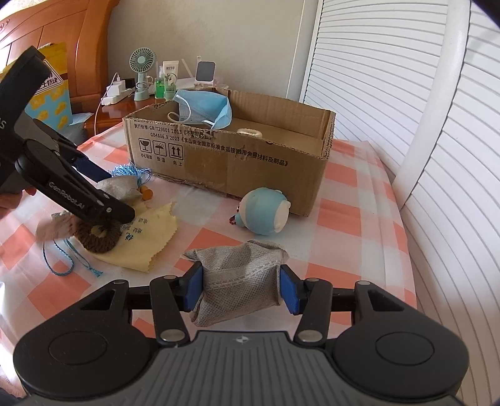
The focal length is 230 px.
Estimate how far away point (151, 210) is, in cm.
23.5
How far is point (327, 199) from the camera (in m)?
0.290
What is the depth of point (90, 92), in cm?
67.3
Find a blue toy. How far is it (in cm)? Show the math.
Location: (266, 215)
Endpoints: (241, 200), (287, 221)
Size in the image = √((287 - 241)² + (221 - 200)²) = 51 px
Actual size ≈ 4.8 cm
Distance = focal length × actual size / size in the image = 230 × 4.8 / 51 = 21.6 cm
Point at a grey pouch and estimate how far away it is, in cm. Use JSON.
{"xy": [237, 277], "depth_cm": 13.1}
